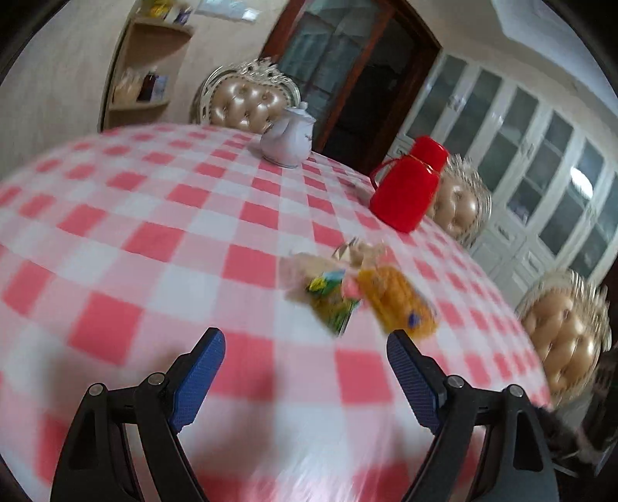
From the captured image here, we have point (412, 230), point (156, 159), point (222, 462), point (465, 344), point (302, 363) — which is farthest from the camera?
point (412, 230)

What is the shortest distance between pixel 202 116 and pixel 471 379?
130.8 cm

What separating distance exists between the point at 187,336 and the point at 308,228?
0.800 feet

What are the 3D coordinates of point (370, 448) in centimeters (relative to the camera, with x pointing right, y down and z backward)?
(5.0, 13.8, -13.8)

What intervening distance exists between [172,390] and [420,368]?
9.3 centimetres

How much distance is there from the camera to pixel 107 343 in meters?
0.119

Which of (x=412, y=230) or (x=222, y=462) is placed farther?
(x=412, y=230)

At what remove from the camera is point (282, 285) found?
0.785 ft

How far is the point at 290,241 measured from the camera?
306 millimetres

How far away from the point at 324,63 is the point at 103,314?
179.1 cm

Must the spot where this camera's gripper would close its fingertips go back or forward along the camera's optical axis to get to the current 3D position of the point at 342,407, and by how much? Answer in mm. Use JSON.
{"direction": "forward", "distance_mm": 30}

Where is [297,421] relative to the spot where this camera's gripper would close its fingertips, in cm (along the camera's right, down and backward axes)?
(-0.5, 7.3, -1.1)

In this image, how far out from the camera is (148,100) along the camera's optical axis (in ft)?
2.023

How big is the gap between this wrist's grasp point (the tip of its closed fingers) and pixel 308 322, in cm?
8.8

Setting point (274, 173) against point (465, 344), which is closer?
point (465, 344)

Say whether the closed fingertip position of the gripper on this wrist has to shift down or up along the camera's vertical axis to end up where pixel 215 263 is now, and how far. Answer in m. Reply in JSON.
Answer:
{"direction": "up", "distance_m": 0.038}

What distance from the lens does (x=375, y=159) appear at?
208.8cm

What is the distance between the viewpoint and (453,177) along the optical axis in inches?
38.13

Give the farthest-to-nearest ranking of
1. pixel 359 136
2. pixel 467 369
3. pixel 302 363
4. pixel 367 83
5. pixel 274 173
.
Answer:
pixel 359 136
pixel 367 83
pixel 274 173
pixel 467 369
pixel 302 363

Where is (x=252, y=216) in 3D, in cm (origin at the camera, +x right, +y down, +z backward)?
(-7.1, -6.9, -31.6)

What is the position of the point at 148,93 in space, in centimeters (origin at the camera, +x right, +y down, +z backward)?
(-61.7, -68.4, -59.3)

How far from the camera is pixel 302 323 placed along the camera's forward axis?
8.38 inches

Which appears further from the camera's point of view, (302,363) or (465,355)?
(465,355)

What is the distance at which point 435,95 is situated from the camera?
4.788 ft

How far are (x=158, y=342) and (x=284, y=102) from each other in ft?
4.181

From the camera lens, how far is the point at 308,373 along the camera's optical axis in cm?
17.5

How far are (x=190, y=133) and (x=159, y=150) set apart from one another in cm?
19.2
